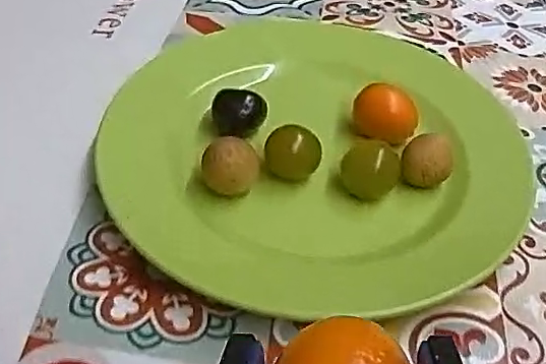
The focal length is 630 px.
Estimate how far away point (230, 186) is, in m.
0.280
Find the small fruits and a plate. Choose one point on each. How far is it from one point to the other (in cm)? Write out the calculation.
Small fruits: at (292, 152), depth ≈ 29.0 cm
Plate: at (144, 205), depth ≈ 26.7 cm
Difference in the image plane ≈ 6.8 cm
Depth difference = 29.0 - 26.7 = 2.3 cm
Total distance = √(difference in the image plane² + depth difference²) = √(6.8² + 2.3²) = 7.2 cm
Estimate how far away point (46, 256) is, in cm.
25.9
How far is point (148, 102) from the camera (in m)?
0.316
